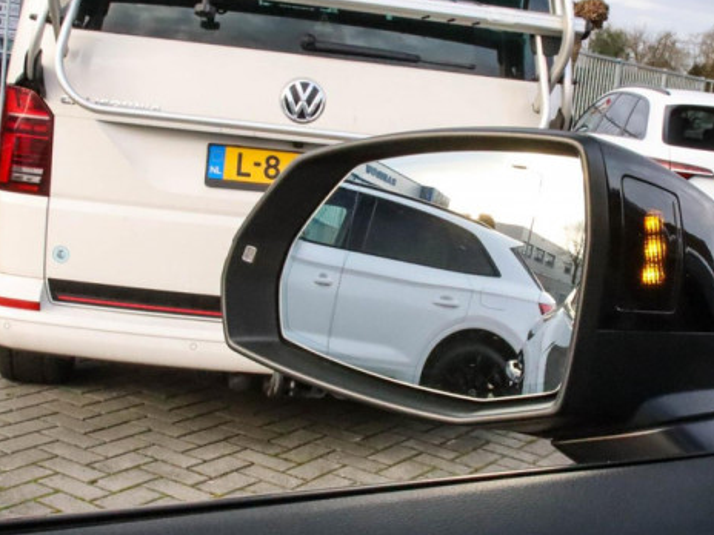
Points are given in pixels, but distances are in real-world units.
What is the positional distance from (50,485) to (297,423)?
1.16m

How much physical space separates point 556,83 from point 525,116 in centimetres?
20

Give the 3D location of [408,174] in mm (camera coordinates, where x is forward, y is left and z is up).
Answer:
(1657, -76, 137)

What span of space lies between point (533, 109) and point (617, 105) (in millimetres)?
5811

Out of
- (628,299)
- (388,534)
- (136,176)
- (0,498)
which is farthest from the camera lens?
(136,176)

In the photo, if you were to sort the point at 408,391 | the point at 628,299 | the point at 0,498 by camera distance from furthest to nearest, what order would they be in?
the point at 0,498 → the point at 408,391 → the point at 628,299

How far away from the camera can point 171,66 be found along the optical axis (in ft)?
13.0

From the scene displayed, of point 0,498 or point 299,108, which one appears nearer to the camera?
point 0,498

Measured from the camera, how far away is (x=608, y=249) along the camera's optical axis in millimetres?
1291

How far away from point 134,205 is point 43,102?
48 centimetres

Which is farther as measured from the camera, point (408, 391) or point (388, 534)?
point (408, 391)

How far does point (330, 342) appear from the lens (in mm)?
1693

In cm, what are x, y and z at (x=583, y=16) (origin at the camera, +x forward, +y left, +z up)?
(391, -79, 88)

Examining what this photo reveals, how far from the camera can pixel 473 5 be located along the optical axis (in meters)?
4.06

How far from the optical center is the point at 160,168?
3962mm

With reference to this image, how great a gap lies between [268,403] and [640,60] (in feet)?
7.95

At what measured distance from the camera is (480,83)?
4.17 m

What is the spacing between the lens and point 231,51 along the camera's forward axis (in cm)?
398

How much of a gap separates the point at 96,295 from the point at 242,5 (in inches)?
45.0

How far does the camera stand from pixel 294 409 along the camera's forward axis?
13.4 ft

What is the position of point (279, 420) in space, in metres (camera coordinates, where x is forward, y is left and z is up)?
(3.99, 0.27, -0.54)

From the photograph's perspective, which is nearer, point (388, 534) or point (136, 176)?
point (388, 534)

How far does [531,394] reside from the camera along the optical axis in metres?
1.41
